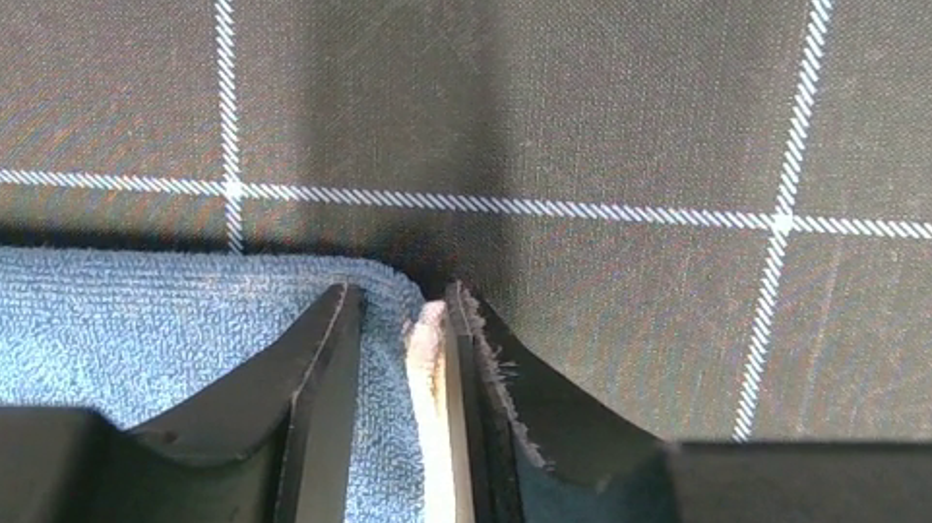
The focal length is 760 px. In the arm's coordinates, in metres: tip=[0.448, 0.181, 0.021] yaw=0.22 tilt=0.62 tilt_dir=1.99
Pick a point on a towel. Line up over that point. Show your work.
Towel: at (121, 334)
Where the gripper would land: (399, 303)
Gap right in the picture ≈ -0.057 m
Gap up in the picture ≈ -0.009 m
Picture right, in the arm's axes = (cos(yaw), sin(yaw)) = (cos(0.22), sin(0.22)) = (0.976, 0.218)
Picture up, in the arm's axes = (-sin(yaw), cos(yaw)) = (-0.218, 0.976)
Move = gap right × picture right + gap up × picture up = -0.057 × (0.976, 0.218) + (-0.009) × (-0.218, 0.976) = (-0.054, -0.021) m
Goal = tip + move = (0.448, 0.181) + (-0.054, -0.021) = (0.394, 0.160) m
Distance to move = √((-0.054)² + (-0.021)²) = 0.058 m
Lined up before the move (within 0.02 m)? 0.058 ≥ 0.02, so no
